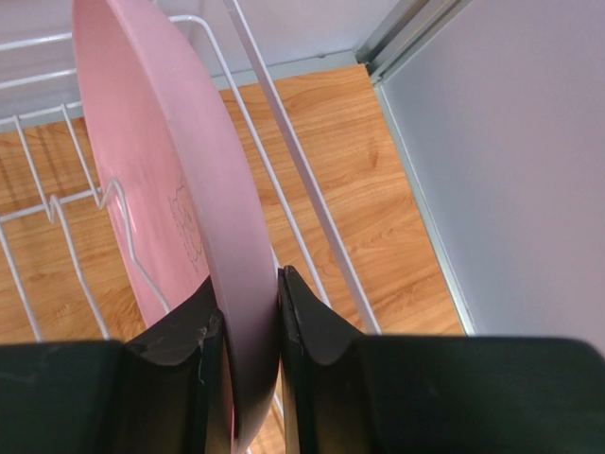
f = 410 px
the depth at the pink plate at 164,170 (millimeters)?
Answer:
190mm
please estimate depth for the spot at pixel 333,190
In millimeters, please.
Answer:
336mm
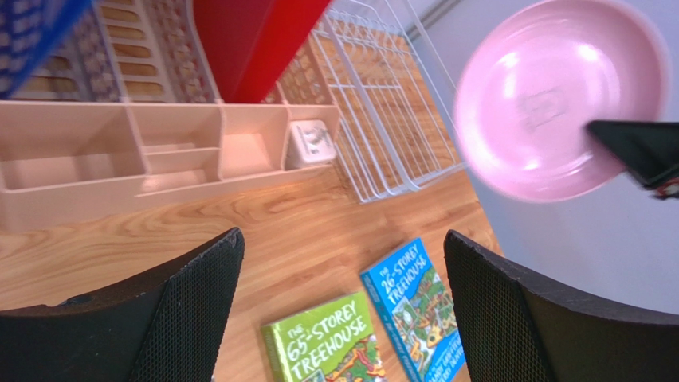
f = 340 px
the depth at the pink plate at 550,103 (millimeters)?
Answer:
357mm
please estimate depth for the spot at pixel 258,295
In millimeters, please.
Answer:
378mm
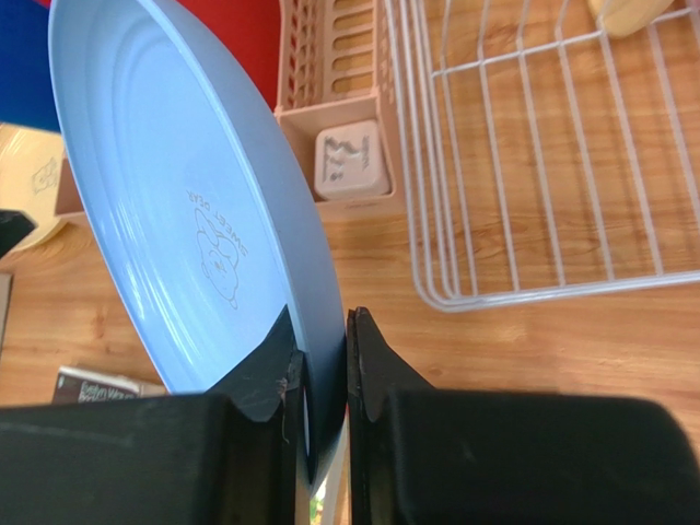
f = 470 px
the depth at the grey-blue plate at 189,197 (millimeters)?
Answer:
188mm
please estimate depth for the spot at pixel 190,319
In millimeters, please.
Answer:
226mm
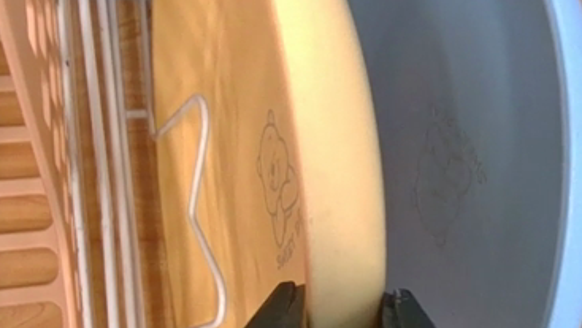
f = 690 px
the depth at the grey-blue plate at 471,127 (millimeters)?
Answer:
185mm
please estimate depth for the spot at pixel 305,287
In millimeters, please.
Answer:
132mm
